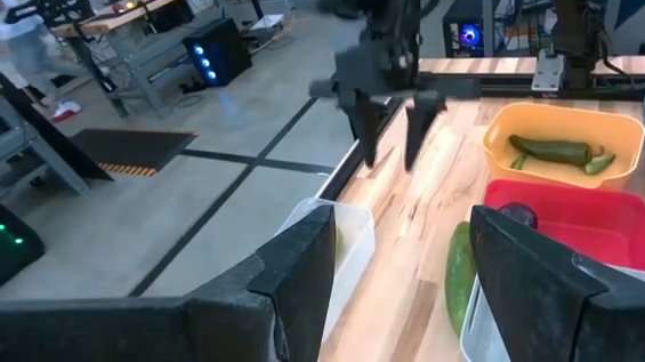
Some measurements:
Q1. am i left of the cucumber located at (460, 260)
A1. yes

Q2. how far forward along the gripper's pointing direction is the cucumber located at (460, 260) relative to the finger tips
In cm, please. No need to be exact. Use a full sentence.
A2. Counting only the direction the gripper points, the cucumber located at (460, 260) is ahead of the jaw tips by 29 centimeters.

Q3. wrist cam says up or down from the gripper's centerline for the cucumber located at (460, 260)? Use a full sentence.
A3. For the fingers to point right at the cucumber located at (460, 260), the wrist-cam view says move down.

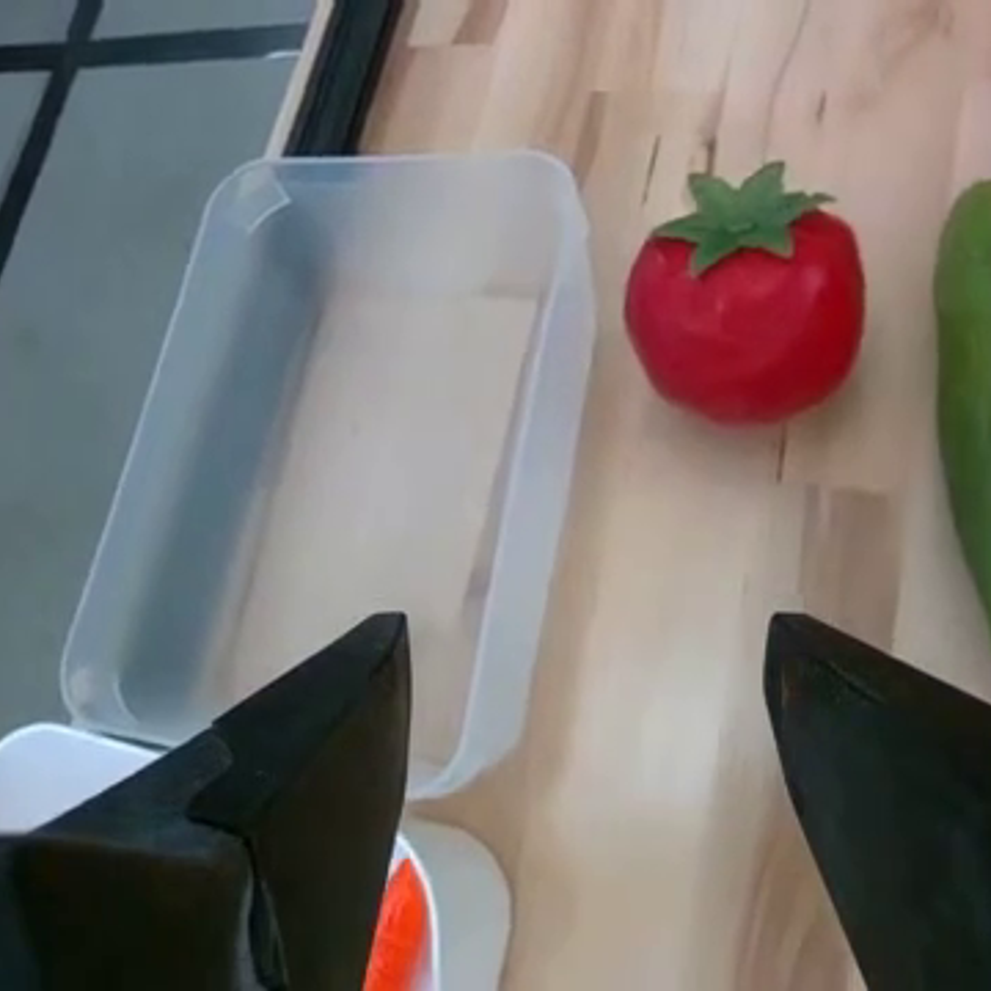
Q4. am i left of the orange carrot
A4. no

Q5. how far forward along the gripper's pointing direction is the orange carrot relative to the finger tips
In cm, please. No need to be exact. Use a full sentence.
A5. Counting only the direction the gripper points, the orange carrot is ahead of the jaw tips by 10 centimeters.

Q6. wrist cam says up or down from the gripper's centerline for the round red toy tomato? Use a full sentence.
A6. For the fingers to point right at the round red toy tomato, the wrist-cam view says move up.

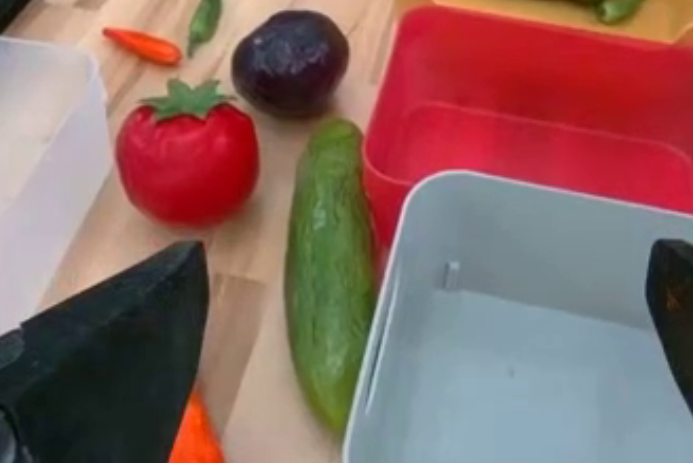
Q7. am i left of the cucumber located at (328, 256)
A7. no

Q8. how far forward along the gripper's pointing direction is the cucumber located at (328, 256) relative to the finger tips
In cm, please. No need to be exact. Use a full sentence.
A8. Counting only the direction the gripper points, the cucumber located at (328, 256) is ahead of the jaw tips by 17 centimeters.

